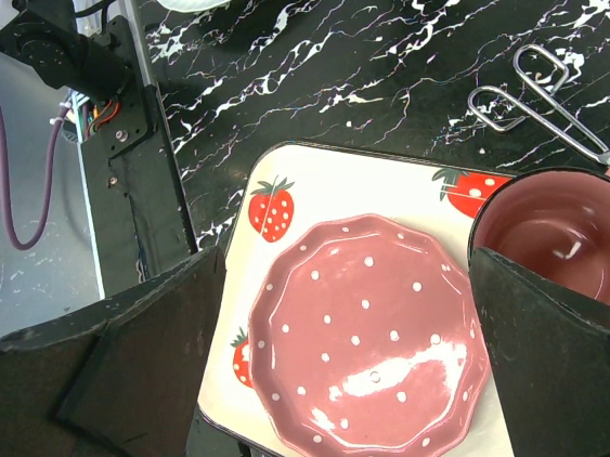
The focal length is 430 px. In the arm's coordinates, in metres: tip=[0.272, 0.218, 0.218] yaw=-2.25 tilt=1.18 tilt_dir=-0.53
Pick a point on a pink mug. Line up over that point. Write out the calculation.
Pink mug: pixel (579, 226)
Spot straight below the gripper: (436, 293)
Error right in the picture: about 0.103 m
Error up in the picture: about 0.041 m
Picture right, in the arm's axes = (cos(yaw), sin(yaw)) = (cos(-2.25), sin(-2.25)) = (-0.628, -0.778)
Picture up, in the arm's axes = (-sin(yaw), cos(yaw)) = (0.778, -0.628)
Move = error right * picture right + error up * picture up = 0.103 * (-0.628, -0.778) + 0.041 * (0.778, -0.628) = (-0.033, -0.106) m
Target = tip + move = (0.272, 0.218) + (-0.033, -0.106) = (0.239, 0.112) m
Length of the move = sqrt((-0.033)^2 + (-0.106)^2) = 0.111 m
Already lined up (within 0.02 m)? 0.111 >= 0.02, so no
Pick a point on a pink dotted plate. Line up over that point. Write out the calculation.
Pink dotted plate: pixel (370, 360)
Spot straight below the gripper: (436, 293)
Error right in the picture: about -0.054 m
Error up in the picture: about -0.049 m
Picture right, in the arm's axes = (cos(yaw), sin(yaw)) = (cos(-2.25), sin(-2.25)) = (-0.628, -0.778)
Picture up, in the arm's axes = (-sin(yaw), cos(yaw)) = (0.778, -0.628)
Move = error right * picture right + error up * picture up = -0.054 * (-0.628, -0.778) + (-0.049) * (0.778, -0.628) = (-0.004, 0.073) m
Target = tip + move = (0.272, 0.218) + (-0.004, 0.073) = (0.268, 0.291) m
Length of the move = sqrt((-0.004)^2 + 0.073^2) = 0.073 m
Already lined up (within 0.02 m)? 0.073 >= 0.02, so no
